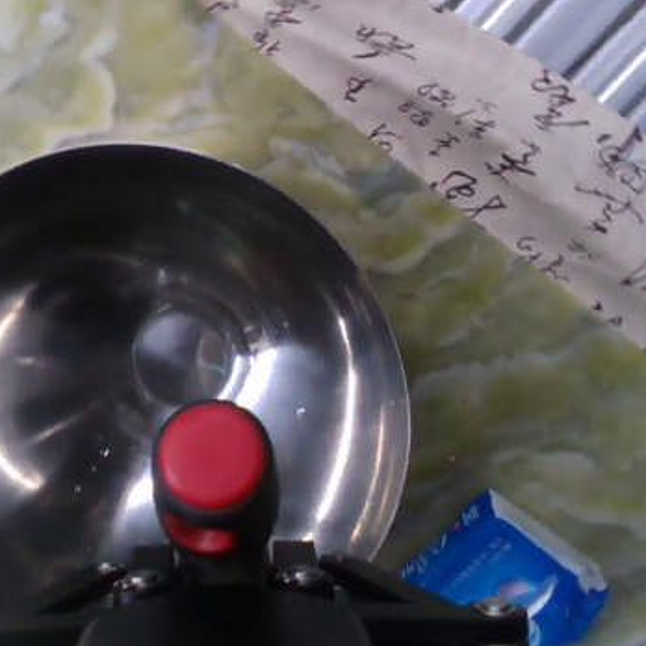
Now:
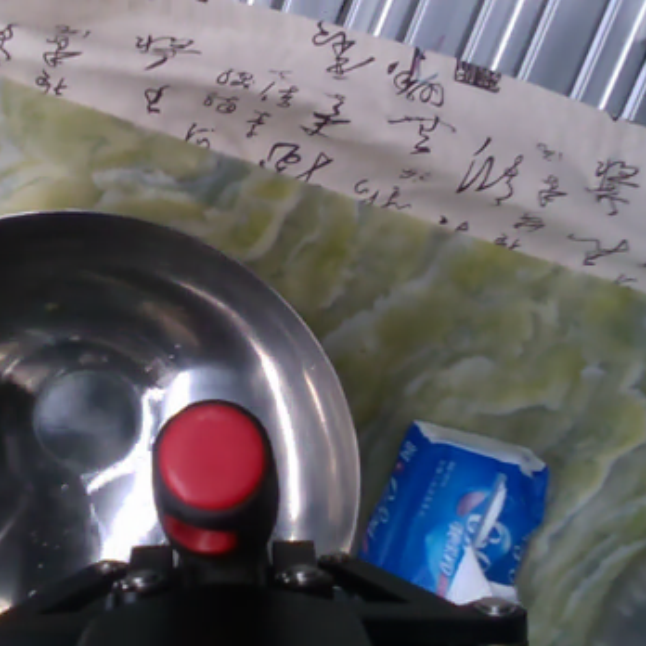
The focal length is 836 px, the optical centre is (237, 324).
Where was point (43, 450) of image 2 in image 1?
[133, 367]
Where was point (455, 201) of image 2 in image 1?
[617, 292]
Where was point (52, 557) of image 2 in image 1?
[104, 467]
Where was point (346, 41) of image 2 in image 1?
[566, 96]
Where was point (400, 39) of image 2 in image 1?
[623, 113]
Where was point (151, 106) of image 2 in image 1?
[349, 94]
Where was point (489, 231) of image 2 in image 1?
[642, 335]
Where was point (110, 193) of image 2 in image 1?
[279, 162]
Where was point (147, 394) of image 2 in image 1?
[240, 356]
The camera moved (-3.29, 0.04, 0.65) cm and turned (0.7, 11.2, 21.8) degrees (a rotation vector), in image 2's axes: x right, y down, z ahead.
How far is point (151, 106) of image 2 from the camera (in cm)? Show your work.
In image 1: (349, 94)
Lens distortion: small
With the camera's turn undone = (349, 94) rotated by (-0.7, -11.2, -21.8) degrees = (97, 110)
Parallax in x = 97 - 151 = -54 px
Pixels from centre = 97 - 237 = -140 px
Depth = (focal length × move right - pixels from centre × move ahead) / parallax = (836 × (-3.29) - (-140) × 0.65) / (-54) = (-2750.44 - (-91)) / (-54) = -2659.44 / (-54) = 49.2 cm
